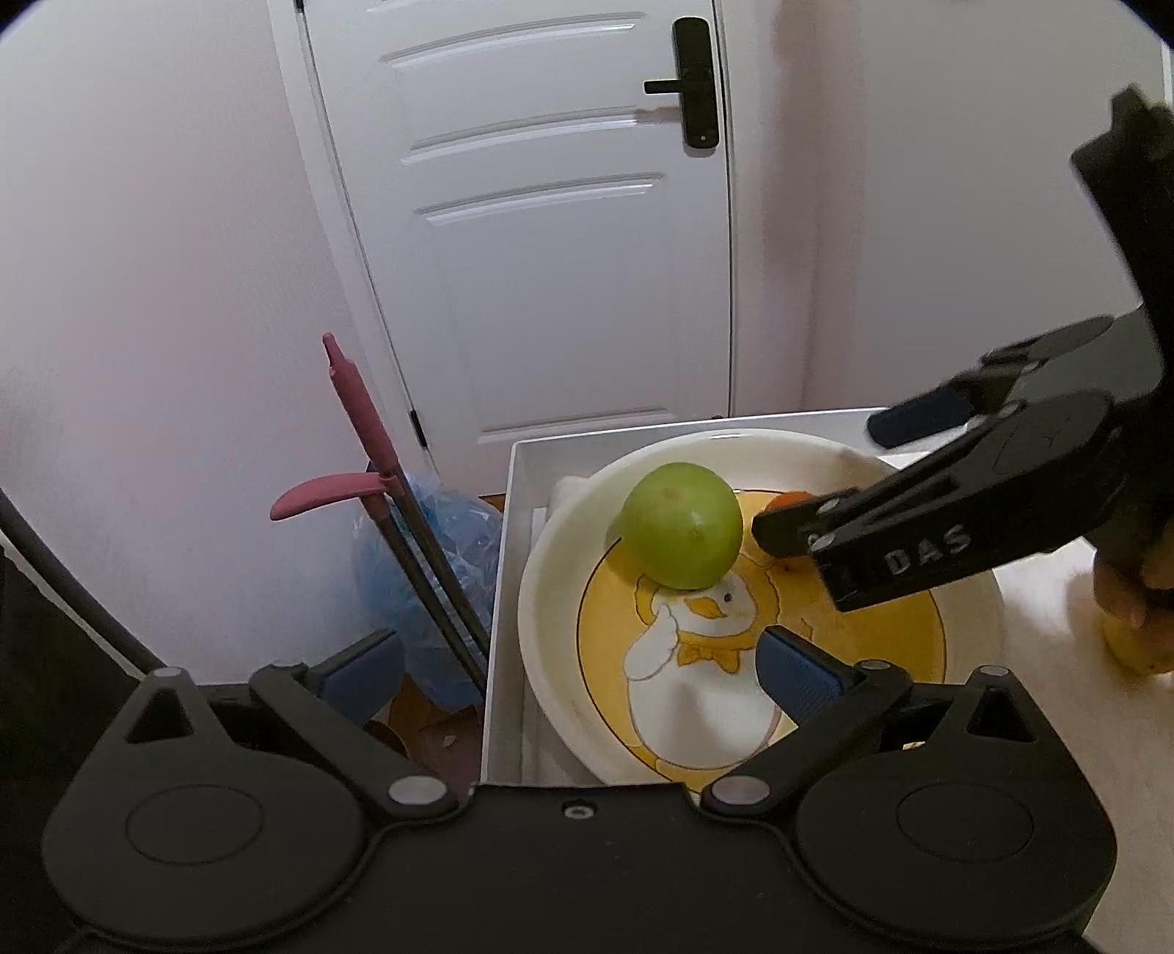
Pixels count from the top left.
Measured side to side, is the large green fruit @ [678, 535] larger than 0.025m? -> yep
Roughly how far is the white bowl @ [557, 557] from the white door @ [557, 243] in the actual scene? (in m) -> 0.954
